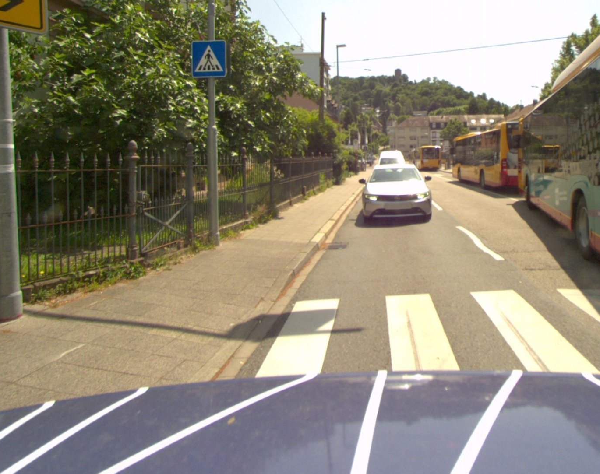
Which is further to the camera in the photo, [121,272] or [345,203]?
[345,203]

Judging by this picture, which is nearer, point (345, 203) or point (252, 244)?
point (252, 244)

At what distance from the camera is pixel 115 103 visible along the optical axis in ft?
24.9

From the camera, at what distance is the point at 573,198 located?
5301mm

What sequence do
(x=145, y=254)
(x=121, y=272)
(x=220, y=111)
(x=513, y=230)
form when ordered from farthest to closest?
(x=220, y=111)
(x=513, y=230)
(x=145, y=254)
(x=121, y=272)

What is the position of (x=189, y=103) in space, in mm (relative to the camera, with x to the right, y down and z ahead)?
(-2207, -2786, 8545)

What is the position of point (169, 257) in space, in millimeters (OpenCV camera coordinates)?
(-1803, 246, 6474)

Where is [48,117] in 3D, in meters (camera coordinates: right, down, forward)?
(-4.00, -2.01, 7.30)

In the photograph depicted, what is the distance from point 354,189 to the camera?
21.3 m

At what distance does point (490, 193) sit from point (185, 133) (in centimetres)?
1305

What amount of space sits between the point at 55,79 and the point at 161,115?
2362 millimetres

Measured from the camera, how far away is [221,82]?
6.52m

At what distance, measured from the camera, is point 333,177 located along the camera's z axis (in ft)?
73.8

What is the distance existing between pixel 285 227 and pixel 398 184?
3.19 m

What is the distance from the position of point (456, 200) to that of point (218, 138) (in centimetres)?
901

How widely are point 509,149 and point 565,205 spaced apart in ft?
32.4

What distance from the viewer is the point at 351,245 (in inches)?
330

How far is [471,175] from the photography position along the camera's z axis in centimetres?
2020

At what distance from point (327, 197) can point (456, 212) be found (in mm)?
6663

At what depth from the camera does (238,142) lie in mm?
9367

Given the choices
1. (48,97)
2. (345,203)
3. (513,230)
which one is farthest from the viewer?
(345,203)

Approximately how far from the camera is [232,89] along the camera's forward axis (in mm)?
9689

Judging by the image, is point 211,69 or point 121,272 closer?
point 121,272
